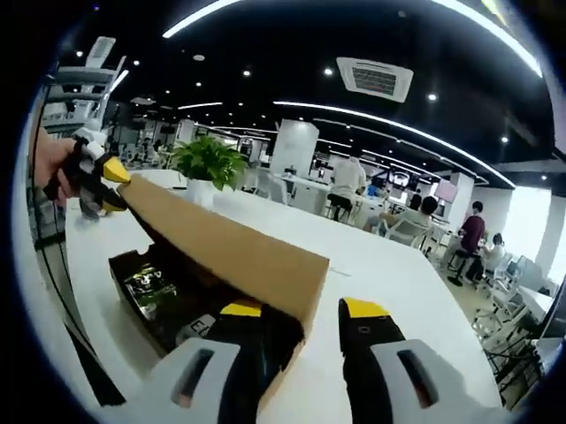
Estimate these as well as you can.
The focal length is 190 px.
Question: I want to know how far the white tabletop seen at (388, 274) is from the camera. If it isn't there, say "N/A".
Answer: ~0.587 metres

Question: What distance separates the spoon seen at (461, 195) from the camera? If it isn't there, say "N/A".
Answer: N/A

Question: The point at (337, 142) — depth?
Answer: ~5.543 metres

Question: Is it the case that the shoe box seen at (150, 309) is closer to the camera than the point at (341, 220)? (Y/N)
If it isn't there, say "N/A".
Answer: Y

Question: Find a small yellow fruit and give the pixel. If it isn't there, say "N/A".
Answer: N/A

